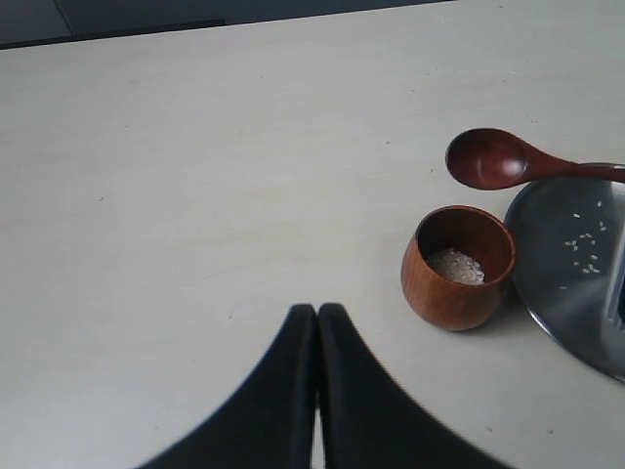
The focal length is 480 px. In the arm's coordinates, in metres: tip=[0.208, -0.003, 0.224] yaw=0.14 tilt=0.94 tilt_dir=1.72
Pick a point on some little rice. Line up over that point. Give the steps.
Little rice: pixel (457, 265)
Going straight down, the gripper lands at: (316, 461)
Gap right in the picture ≈ 0.113 m
Gap up in the picture ≈ 0.139 m
Picture right, in the arm's axes = (cos(yaw), sin(yaw)) = (cos(0.14), sin(0.14)) = (0.990, 0.140)
Picture up, in the arm's axes = (-sin(yaw), cos(yaw)) = (-0.140, 0.990)
Move = gap right * picture right + gap up * picture up = 0.113 * (0.990, 0.140) + 0.139 * (-0.140, 0.990) = (0.092, 0.153) m
Target = tip + move = (0.208, -0.003) + (0.092, 0.153) = (0.300, 0.150) m
Length of the move = sqrt(0.092^2 + 0.153^2) = 0.179 m
Lined up before moving (within 0.02 m)? 0.179 >= 0.02, so no
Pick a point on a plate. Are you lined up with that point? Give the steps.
Plate: pixel (567, 284)
Going straight down, the gripper lands at: (316, 461)
Gap right in the picture ≈ 0.204 m
Gap up in the picture ≈ 0.128 m
Picture right, in the arm's axes = (cos(yaw), sin(yaw)) = (cos(0.14), sin(0.14)) = (0.990, 0.140)
Picture up, in the arm's axes = (-sin(yaw), cos(yaw)) = (-0.140, 0.990)
Move = gap right * picture right + gap up * picture up = 0.204 * (0.990, 0.140) + 0.128 * (-0.140, 0.990) = (0.184, 0.155) m
Target = tip + move = (0.208, -0.003) + (0.184, 0.155) = (0.392, 0.152) m
Length of the move = sqrt(0.184^2 + 0.155^2) = 0.241 m
Lined up (within 0.02 m)? 0.241 >= 0.02, so no
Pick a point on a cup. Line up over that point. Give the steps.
Cup: pixel (444, 292)
Going straight down, the gripper lands at: (316, 461)
Gap right in the picture ≈ 0.087 m
Gap up in the picture ≈ 0.094 m
Picture right, in the arm's axes = (cos(yaw), sin(yaw)) = (cos(0.14), sin(0.14)) = (0.990, 0.140)
Picture up, in the arm's axes = (-sin(yaw), cos(yaw)) = (-0.140, 0.990)
Move = gap right * picture right + gap up * picture up = 0.087 * (0.990, 0.140) + 0.094 * (-0.140, 0.990) = (0.073, 0.105) m
Target = tip + move = (0.208, -0.003) + (0.073, 0.105) = (0.281, 0.102) m
Length of the move = sqrt(0.073^2 + 0.105^2) = 0.128 m
Lined up before moving (within 0.02 m)? 0.128 >= 0.02, so no
